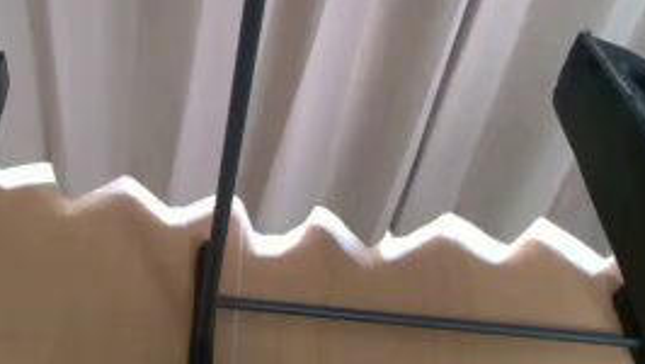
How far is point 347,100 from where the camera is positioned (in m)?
1.286

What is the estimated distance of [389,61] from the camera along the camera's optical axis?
1224 millimetres

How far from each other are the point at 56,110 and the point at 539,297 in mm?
925

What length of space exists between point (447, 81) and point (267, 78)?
273 mm

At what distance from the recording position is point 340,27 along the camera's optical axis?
1.154m

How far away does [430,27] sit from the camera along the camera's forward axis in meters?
1.143

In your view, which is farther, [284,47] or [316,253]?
[316,253]

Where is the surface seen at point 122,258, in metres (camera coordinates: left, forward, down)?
(0.362, 1.403, 0.136)

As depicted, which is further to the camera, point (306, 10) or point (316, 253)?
point (316, 253)

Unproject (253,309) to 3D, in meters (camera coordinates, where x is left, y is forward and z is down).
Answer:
(0.123, 1.372, 0.214)

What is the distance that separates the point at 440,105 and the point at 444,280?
393mm

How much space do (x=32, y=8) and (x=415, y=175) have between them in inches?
26.90

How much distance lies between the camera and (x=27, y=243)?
139.0cm

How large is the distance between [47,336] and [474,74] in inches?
31.34

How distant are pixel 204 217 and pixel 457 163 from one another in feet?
1.545

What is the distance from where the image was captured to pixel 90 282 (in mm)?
1358

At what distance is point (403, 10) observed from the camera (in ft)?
3.782

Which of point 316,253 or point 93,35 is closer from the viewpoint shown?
point 93,35

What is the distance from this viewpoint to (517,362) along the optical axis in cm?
141.1

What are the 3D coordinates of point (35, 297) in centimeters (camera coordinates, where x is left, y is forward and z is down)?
(49.0, 131.3, 19.6)

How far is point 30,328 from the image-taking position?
50.10 inches
